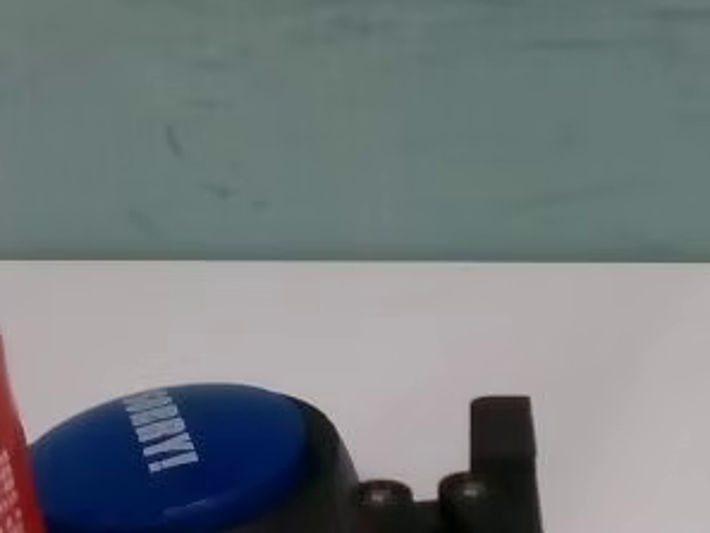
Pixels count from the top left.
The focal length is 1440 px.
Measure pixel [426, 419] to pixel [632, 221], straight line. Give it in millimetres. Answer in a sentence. Measured point to point, pixel [426, 419] and pixel [632, 221] are 131 mm apart.
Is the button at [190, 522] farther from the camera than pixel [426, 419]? No
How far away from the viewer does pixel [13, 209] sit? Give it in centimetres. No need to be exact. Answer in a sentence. Measured from the camera, pixel [13, 209] is 58 cm away.
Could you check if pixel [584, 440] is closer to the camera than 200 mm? No
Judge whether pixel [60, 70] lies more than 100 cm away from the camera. No
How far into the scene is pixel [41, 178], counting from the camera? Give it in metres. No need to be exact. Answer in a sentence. From the viewpoint of this photo, pixel [41, 178] is 0.57 m away.
